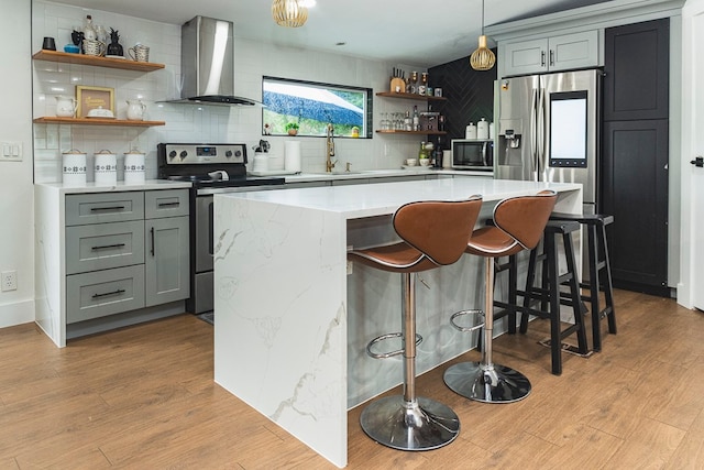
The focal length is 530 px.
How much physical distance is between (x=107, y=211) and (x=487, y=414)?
250cm

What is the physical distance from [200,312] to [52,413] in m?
1.52

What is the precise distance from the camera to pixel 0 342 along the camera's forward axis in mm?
3148

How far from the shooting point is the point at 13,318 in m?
3.49

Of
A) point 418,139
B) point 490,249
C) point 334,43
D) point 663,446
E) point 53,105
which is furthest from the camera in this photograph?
point 418,139

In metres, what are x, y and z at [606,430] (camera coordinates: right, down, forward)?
(1.01, 0.77, 2.09)

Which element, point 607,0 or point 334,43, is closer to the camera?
point 607,0

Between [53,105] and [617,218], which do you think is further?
[617,218]

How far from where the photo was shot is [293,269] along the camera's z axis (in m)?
2.05

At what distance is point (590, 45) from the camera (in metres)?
4.30

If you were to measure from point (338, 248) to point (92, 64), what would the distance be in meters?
2.91

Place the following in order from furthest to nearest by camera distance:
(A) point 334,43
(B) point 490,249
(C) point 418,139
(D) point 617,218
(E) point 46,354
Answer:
(C) point 418,139, (A) point 334,43, (D) point 617,218, (E) point 46,354, (B) point 490,249

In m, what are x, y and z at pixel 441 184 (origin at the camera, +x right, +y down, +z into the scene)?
(0.54, -0.30, 3.16)

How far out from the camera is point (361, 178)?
495 cm

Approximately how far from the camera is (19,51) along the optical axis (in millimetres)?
3453

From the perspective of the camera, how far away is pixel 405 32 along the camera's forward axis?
482cm

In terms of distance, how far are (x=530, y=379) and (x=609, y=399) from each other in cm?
36

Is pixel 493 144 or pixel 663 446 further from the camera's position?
pixel 493 144

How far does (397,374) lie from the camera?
8.40 feet

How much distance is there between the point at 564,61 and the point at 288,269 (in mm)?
3519

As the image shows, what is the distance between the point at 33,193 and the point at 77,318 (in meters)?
0.98

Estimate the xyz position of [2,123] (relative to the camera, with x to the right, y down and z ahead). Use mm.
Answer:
(-2251, -716, 3410)

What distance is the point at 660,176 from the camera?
403 cm
